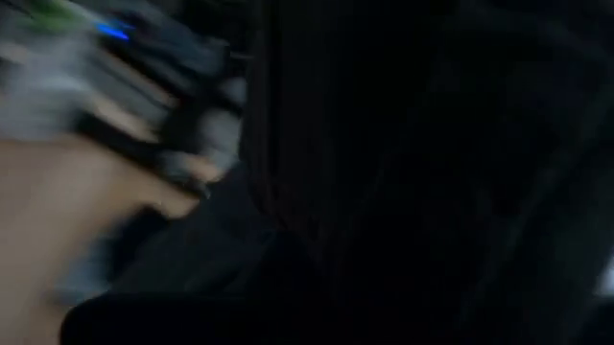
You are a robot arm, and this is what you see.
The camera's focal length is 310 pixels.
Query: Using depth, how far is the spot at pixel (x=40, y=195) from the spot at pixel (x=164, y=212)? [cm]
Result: ~21.9 centimeters
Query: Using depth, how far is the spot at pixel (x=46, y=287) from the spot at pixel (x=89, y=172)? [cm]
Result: ~25.1 centimeters
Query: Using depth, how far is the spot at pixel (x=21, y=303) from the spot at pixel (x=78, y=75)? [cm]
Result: ~37.3 centimeters
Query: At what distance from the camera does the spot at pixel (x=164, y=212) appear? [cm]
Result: ~67.9 centimeters
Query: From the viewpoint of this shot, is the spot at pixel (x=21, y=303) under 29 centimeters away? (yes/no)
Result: no
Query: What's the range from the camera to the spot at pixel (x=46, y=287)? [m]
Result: ~0.423 meters
